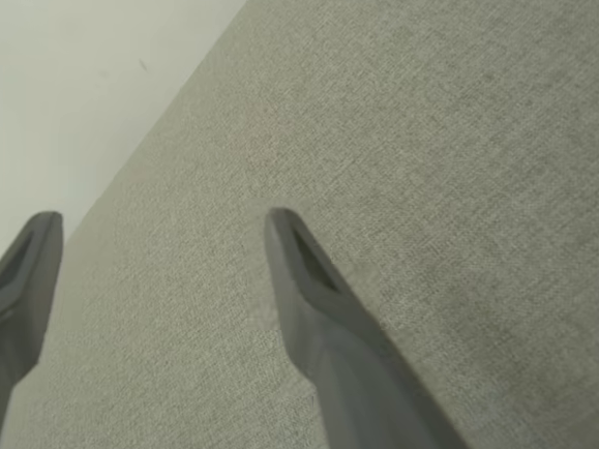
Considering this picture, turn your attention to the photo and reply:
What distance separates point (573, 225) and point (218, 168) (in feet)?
0.60

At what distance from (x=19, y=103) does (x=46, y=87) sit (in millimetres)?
40

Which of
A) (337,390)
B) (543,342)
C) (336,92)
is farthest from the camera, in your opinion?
(336,92)

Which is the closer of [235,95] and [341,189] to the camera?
[341,189]

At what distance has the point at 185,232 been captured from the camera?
284mm

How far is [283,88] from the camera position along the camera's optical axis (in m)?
0.28

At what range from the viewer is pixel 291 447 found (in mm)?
182

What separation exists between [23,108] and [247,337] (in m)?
0.49

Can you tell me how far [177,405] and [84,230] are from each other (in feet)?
0.85

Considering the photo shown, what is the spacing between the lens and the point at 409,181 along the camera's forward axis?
0.19m

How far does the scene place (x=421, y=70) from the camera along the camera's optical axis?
0.21m

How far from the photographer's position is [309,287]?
9.2cm

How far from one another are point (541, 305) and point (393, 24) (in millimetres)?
140

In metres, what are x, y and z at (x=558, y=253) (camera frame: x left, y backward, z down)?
(-0.068, -0.153, 0.008)

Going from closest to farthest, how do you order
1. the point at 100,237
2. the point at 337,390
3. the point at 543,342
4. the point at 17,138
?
1. the point at 337,390
2. the point at 543,342
3. the point at 100,237
4. the point at 17,138

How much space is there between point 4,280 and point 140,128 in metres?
0.56

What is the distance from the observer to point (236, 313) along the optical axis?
224 millimetres

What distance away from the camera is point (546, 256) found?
15.5 cm

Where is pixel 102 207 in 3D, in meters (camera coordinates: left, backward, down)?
(0.172, -0.424, -0.015)

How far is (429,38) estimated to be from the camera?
21.6 centimetres

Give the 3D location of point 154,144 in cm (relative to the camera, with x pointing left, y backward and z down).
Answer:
(11.6, -39.7, -6.6)

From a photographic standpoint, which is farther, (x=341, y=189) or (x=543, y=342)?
(x=341, y=189)

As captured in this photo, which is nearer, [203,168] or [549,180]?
[549,180]
